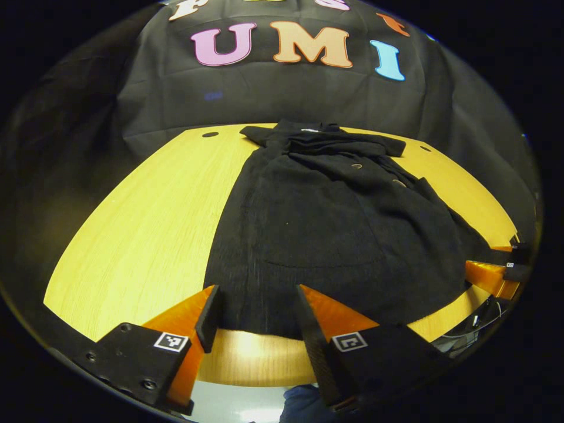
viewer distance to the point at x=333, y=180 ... 243 millimetres
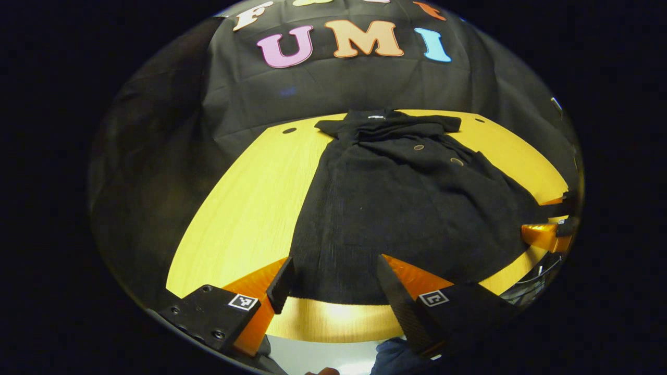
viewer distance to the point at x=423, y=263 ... 118 millimetres
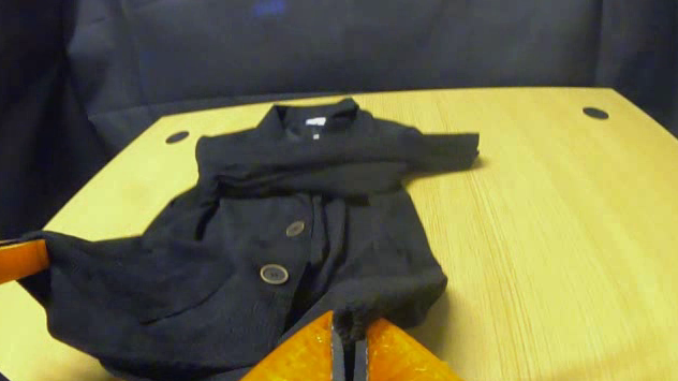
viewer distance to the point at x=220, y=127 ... 645 millimetres
